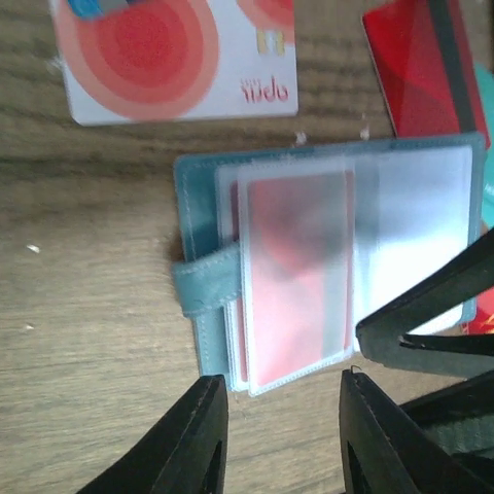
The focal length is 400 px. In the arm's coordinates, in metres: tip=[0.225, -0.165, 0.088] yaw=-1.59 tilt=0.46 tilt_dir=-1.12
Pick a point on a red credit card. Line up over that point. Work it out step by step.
Red credit card: pixel (416, 36)
Where the gripper would land: (215, 307)
Offset right in the picture ≈ 0.103 m
Offset up in the picture ≈ 0.108 m
Picture right, in the arm's axes = (cos(yaw), sin(yaw)) = (cos(-1.59), sin(-1.59)) = (-0.019, -1.000)
Picture up, in the arm's axes = (-sin(yaw), cos(yaw)) = (1.000, -0.019)
Move = offset right · picture right + offset up · picture up = 0.103 · (-0.019, -1.000) + 0.108 · (1.000, -0.019) = (0.106, -0.105) m
Goal = tip + move = (0.225, -0.165) + (0.106, -0.105) = (0.331, -0.270) m
Length of the move = √(0.106² + (-0.105)²) = 0.149 m
Lined up before moving (within 0.02 m)? 0.149 ≥ 0.02, so no
